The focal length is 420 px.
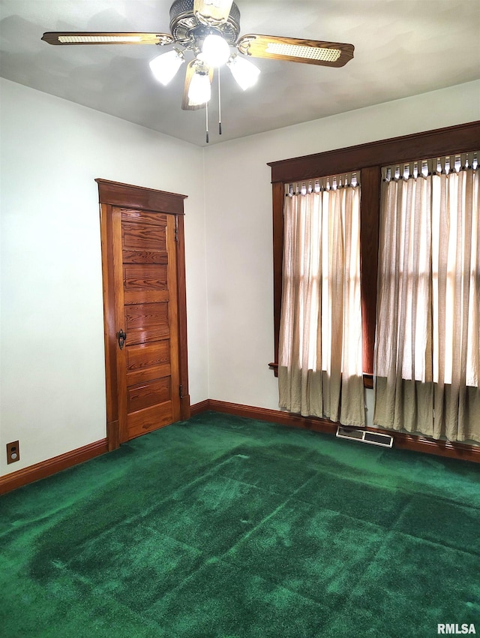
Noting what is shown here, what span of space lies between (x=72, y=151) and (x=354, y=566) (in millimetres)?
3388

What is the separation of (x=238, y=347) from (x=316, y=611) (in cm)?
285

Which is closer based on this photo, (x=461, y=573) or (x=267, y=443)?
(x=461, y=573)

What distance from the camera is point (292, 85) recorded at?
3.02 m

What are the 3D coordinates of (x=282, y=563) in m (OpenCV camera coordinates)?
(0.21, 1.23, 2.12)

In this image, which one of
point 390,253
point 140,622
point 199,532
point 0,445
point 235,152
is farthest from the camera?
point 235,152

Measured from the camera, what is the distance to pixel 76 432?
11.1ft

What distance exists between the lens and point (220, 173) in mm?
4473

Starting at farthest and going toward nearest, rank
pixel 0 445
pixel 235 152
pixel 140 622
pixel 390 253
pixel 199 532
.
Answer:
pixel 235 152, pixel 390 253, pixel 0 445, pixel 199 532, pixel 140 622

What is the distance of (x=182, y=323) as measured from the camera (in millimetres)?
4344

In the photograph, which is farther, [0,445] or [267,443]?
[267,443]

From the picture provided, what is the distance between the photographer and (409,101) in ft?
11.0

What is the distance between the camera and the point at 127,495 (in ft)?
9.32

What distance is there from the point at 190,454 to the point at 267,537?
129cm

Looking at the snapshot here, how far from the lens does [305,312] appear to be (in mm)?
3875

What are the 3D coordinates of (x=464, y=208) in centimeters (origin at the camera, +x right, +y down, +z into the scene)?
(166, -82, 311)

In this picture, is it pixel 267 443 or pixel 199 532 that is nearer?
pixel 199 532

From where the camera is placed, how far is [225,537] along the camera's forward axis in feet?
7.72

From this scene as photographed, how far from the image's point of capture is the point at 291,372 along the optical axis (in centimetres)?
402

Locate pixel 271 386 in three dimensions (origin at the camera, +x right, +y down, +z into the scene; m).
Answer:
(0.31, 0.69, 4.25)

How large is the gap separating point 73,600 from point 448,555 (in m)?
1.85

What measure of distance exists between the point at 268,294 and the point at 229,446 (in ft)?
4.94

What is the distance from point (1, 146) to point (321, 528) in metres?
3.19
